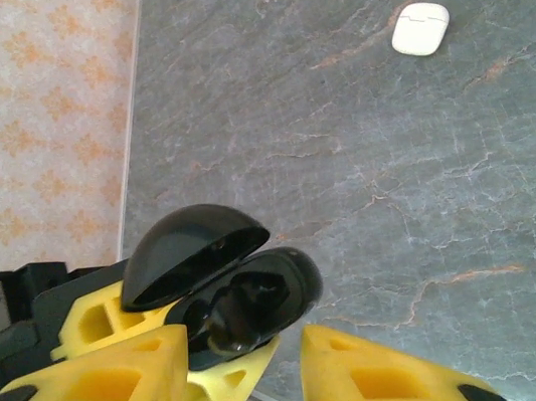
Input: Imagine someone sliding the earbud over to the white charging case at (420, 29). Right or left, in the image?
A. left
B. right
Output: B. right
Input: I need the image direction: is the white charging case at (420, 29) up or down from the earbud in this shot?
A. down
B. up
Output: B. up
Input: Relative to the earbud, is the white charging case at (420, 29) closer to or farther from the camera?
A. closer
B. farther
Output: B. farther
